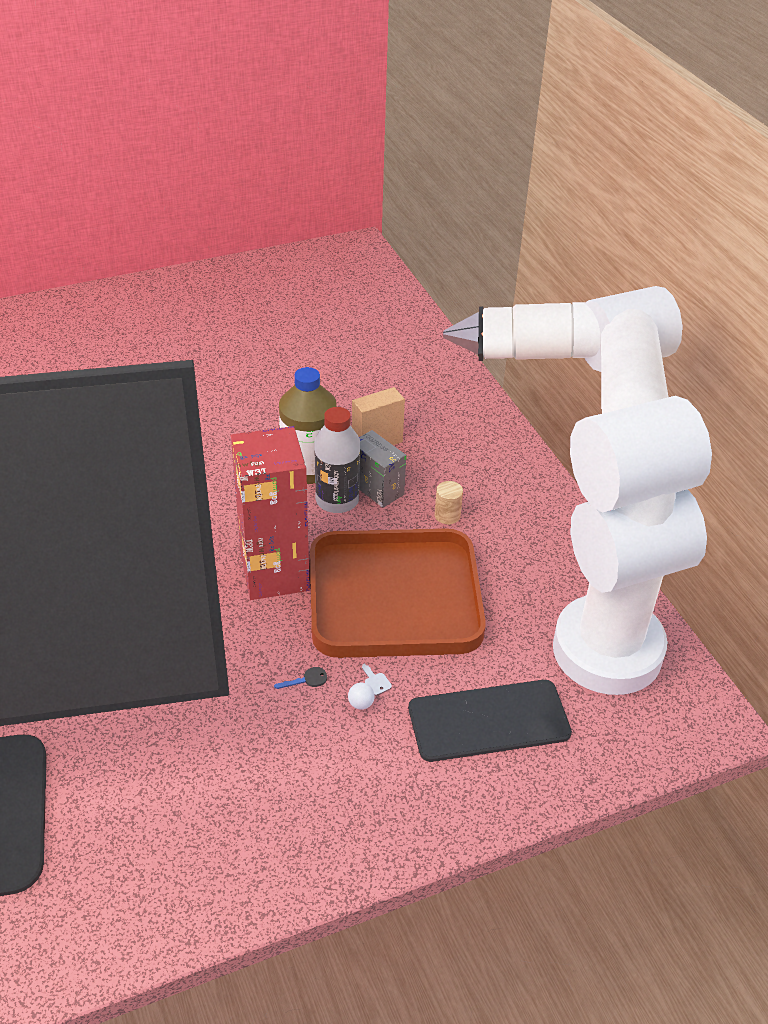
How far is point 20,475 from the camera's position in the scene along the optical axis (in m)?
0.803

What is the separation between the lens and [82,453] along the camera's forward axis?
0.799m

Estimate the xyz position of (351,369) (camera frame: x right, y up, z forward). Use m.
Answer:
(-0.046, 0.200, 1.604)

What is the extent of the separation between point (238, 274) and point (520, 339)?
54.2cm

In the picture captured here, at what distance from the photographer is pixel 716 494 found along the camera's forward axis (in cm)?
168.5

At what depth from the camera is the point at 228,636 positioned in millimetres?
1252

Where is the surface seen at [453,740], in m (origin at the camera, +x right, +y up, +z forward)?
(0.070, -0.230, 1.153)

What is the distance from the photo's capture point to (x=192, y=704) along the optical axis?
1.186m

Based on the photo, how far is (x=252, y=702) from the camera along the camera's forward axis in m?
1.190

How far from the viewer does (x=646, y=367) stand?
1206 millimetres

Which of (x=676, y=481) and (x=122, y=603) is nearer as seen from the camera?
(x=122, y=603)

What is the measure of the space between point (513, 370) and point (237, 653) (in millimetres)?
1147

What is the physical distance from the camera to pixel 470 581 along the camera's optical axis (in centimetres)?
131.7

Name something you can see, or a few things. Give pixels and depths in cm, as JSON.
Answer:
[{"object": "box", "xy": [272, 511], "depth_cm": 120.3}, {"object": "cylinder", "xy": [448, 502], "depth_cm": 136.1}]

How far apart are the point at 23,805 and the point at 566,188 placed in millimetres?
1288

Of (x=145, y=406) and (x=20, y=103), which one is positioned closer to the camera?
(x=145, y=406)

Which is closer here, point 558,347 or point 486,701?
point 486,701

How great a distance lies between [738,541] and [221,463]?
0.758 meters
